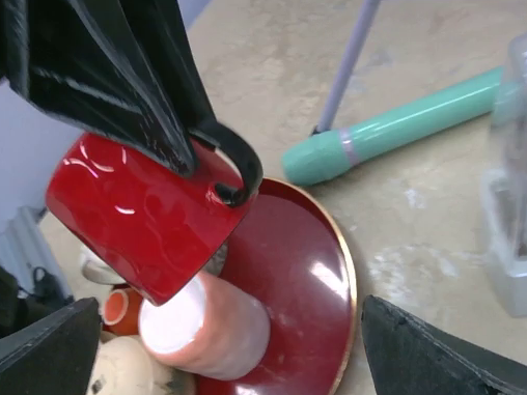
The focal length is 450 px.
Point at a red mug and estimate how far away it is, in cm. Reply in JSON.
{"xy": [153, 218], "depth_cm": 21.3}
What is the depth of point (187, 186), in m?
0.214
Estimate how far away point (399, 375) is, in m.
0.114
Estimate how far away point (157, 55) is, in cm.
18.3
